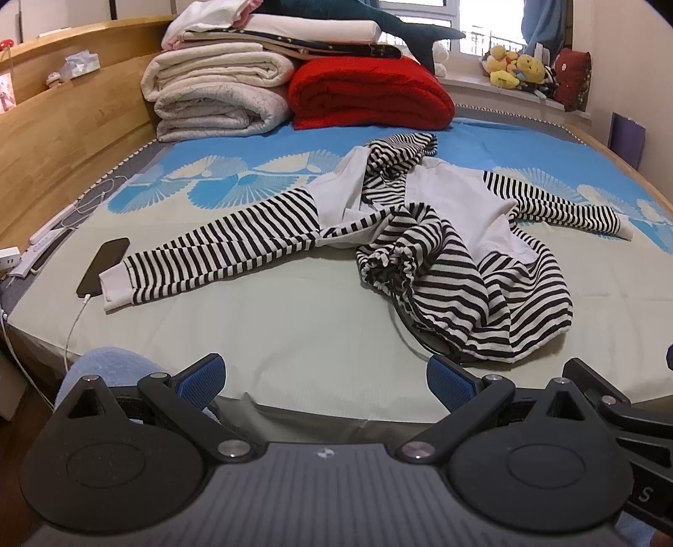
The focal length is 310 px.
Who's farther from the camera here, the surface at (x=311, y=523) or the surface at (x=131, y=170)?
A) the surface at (x=311, y=523) B) the surface at (x=131, y=170)
B
the depth at the surface at (x=517, y=107)?
A) 128 centimeters B) 212 centimeters C) 77 centimeters
A
Which is nearer to the camera, would you say: the surface at (x=115, y=109) or the surface at (x=298, y=215)?
A) the surface at (x=115, y=109) B) the surface at (x=298, y=215)
B
The surface at (x=145, y=195) and the surface at (x=110, y=156): which of them is farther from the lens?
A) the surface at (x=145, y=195) B) the surface at (x=110, y=156)
B
How long would a straight line from the surface at (x=115, y=109) to the surface at (x=145, y=195) be?
A) 28 centimeters B) 56 centimeters
B
What's the length of the vector from the surface at (x=517, y=107) to the surface at (x=131, y=170)?
A) 185 centimeters B) 94 centimeters C) 48 centimeters
A
